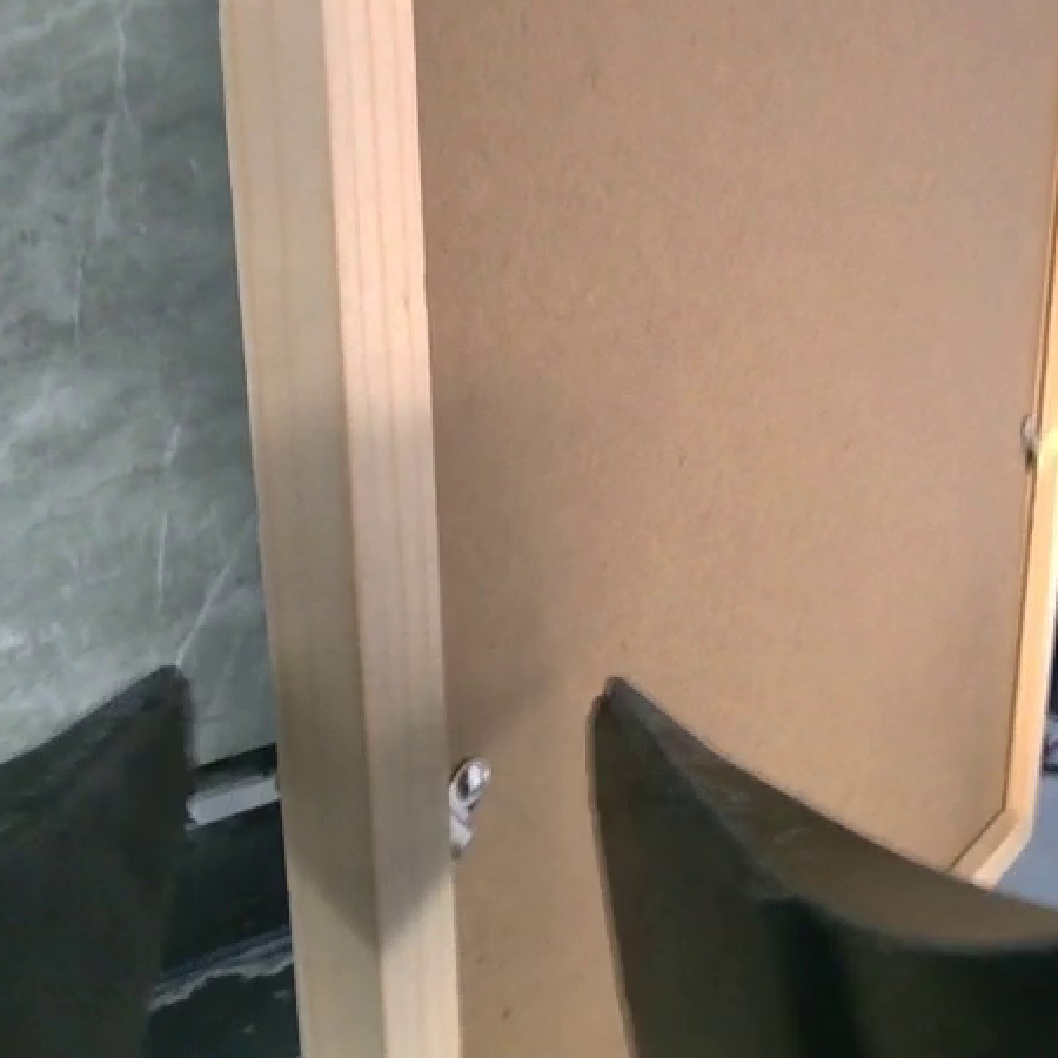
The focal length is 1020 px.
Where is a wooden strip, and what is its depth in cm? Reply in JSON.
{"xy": [316, 52], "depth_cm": 11.0}
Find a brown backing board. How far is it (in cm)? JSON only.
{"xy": [746, 217], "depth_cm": 19.2}
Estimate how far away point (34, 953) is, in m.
0.089
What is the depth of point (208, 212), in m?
0.247
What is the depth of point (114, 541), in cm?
26.4
